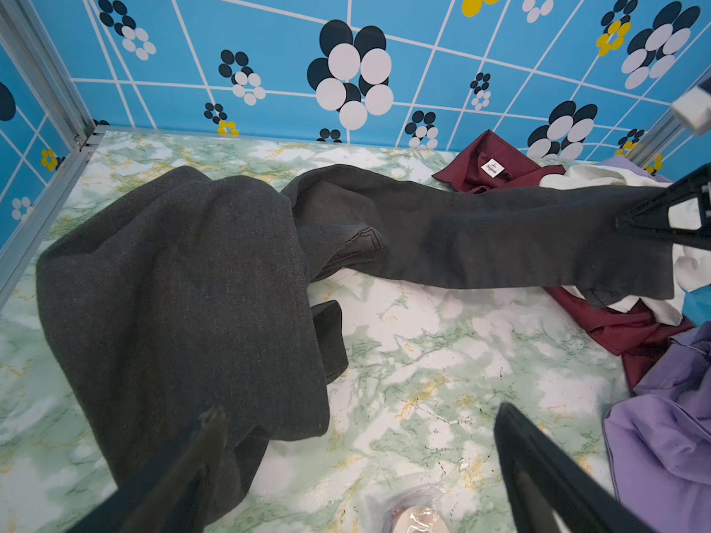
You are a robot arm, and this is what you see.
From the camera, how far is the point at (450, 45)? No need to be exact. It's roughly 50 cm from the lens.
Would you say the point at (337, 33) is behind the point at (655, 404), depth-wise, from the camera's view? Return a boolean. true
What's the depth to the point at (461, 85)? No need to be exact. The point at (461, 85) sits about 56 cm away.
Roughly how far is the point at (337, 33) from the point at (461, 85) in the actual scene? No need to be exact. I'd say 25 cm.
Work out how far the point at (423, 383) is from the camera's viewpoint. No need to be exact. 36 cm from the camera.
